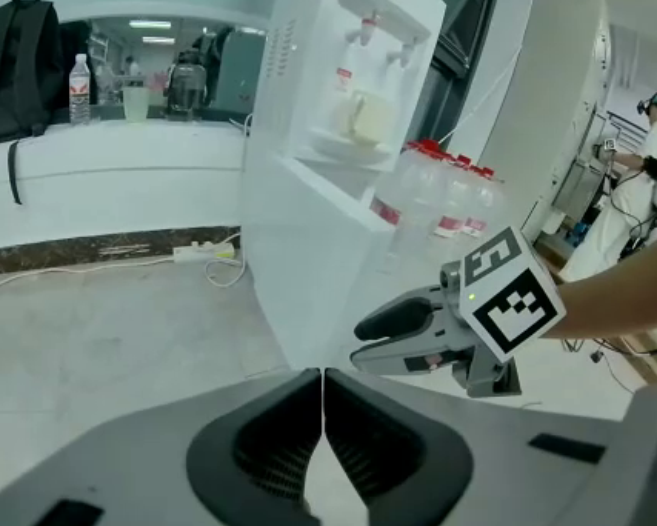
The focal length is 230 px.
Question: How far is the spot at (x=156, y=202) from me, looking through this camera? Roughly is fine. Reply in plain English.
Answer: In this image, the depth of the spot at (x=156, y=202) is roughly 22 inches.

Question: Tell me the distance between the camera and the dispenser at pixel (x=340, y=88). Roughly is fine. Reply in plain English.
Answer: Seen from the camera, the dispenser at pixel (x=340, y=88) lies at a depth of 15 inches.

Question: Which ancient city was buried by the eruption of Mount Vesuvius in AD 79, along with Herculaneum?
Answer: Pompeii

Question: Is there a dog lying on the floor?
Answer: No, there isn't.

Question: the spot at (x=299, y=109) vs the spot at (x=260, y=119), which is further away
Reply in plain English.
Answer: Of the spot at (x=299, y=109) and the spot at (x=260, y=119), the more remote from the camera is the spot at (x=260, y=119).

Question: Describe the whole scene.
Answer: A dark two-jawed gripper points into a room with a pale floor and a white water dispenser near the middle. Large clear bottles with red caps stand beside the dispenser, and an arm reaches in from the right with a device covered in black-and-white square markers. On the left, a small water bottle, a cup and a black bag rest on a white ledge, and a person in white stands at the far right.

Question: I want to know how far the spot at (x=303, y=63) is from the camera. Roughly is fine. Reply in plain English.
Answer: Measured from the camera, the spot at (x=303, y=63) is 12 inches away.

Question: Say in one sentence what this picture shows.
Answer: It shows a gripper's view of a white water dispenser with big red-capped bottles next to it, while someone's arm holds out another gripper-like device with square markers.

